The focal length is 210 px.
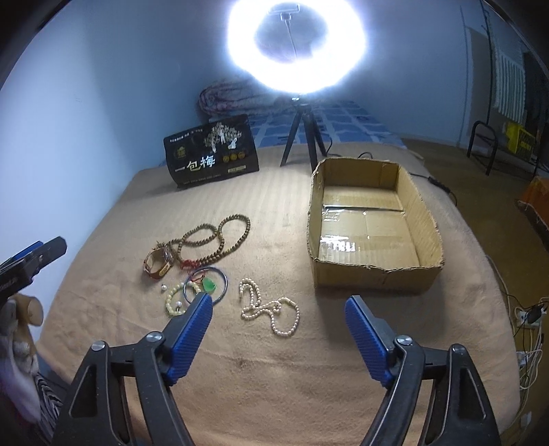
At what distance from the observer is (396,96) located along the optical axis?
4.134 feet

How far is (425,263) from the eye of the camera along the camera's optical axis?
0.793ft

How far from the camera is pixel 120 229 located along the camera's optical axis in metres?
0.454

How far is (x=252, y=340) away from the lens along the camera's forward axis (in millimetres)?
234

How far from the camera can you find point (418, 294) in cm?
23.4

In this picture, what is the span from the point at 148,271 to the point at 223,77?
1.167m

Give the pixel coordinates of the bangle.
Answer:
(225, 285)

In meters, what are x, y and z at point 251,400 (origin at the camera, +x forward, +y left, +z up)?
(0.181, 0.027, -0.179)

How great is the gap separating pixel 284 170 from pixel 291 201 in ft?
0.471

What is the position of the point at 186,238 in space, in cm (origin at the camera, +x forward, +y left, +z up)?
(38.4, 17.4, -0.1)

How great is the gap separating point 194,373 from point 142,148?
34.10 inches

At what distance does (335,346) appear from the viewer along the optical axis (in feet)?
0.702

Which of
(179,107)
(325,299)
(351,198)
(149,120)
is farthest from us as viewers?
(179,107)

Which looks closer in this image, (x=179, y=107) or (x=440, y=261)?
(x=440, y=261)

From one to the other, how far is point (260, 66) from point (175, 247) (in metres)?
0.425

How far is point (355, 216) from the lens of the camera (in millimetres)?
350

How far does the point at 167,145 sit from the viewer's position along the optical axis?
0.470 meters

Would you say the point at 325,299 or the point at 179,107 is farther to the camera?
the point at 179,107
